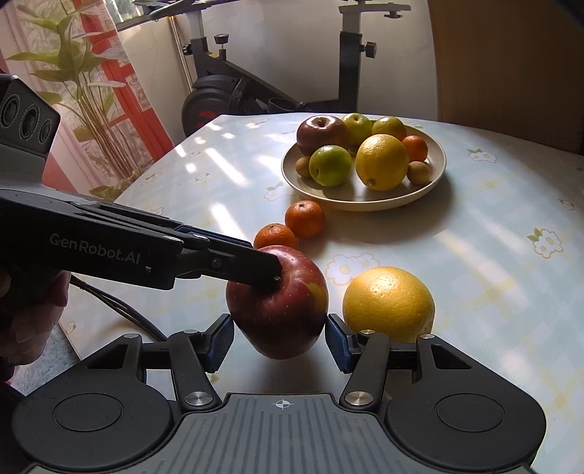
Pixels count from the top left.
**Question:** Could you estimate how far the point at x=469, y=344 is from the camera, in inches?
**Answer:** about 6.0 in

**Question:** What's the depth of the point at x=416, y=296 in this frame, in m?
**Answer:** about 0.139 m

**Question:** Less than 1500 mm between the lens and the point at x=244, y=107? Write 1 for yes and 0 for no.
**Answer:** 1

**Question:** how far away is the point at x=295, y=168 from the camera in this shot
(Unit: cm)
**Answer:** about 31.8 cm

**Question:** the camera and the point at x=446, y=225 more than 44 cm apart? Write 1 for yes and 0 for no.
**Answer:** 0

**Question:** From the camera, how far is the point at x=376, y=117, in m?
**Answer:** about 0.428 m

